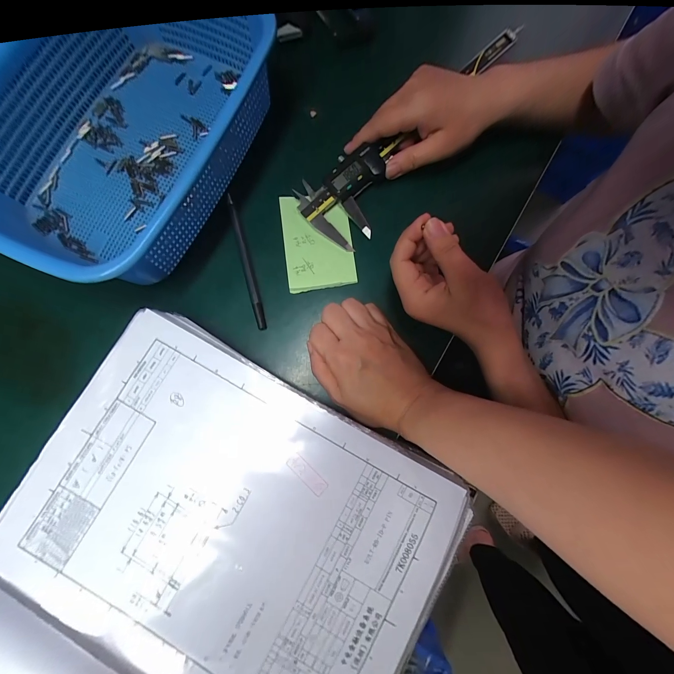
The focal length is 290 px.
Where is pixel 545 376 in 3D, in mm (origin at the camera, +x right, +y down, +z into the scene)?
(187, 36, 260)

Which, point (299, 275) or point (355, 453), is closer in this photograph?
point (355, 453)

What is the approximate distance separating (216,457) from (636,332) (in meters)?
0.311

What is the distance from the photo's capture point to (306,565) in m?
0.213

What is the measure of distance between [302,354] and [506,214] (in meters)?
0.303

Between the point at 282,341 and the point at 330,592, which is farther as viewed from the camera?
the point at 282,341

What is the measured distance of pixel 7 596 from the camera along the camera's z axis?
20.1 centimetres

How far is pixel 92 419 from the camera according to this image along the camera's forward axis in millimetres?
227

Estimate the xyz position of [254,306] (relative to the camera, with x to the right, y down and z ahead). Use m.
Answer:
(-0.077, -0.028, 0.272)

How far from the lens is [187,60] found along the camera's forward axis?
29.3 centimetres

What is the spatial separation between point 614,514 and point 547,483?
0.079 ft

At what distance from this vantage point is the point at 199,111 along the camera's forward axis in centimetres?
29.1

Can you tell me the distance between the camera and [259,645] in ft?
0.678

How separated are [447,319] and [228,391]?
0.183 metres

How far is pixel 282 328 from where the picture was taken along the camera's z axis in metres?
0.278

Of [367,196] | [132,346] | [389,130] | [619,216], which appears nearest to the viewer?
[619,216]

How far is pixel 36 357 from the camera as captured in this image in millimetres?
267

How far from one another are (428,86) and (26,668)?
0.508 meters

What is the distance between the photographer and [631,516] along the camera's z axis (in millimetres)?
98

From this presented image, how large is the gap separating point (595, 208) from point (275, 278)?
0.864 ft

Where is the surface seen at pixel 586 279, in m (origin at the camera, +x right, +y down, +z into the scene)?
(0.190, -0.043, 0.222)

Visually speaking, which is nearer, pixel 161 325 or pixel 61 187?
pixel 161 325

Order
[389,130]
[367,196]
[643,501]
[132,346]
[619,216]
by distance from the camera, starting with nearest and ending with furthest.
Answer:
1. [643,501]
2. [619,216]
3. [132,346]
4. [389,130]
5. [367,196]
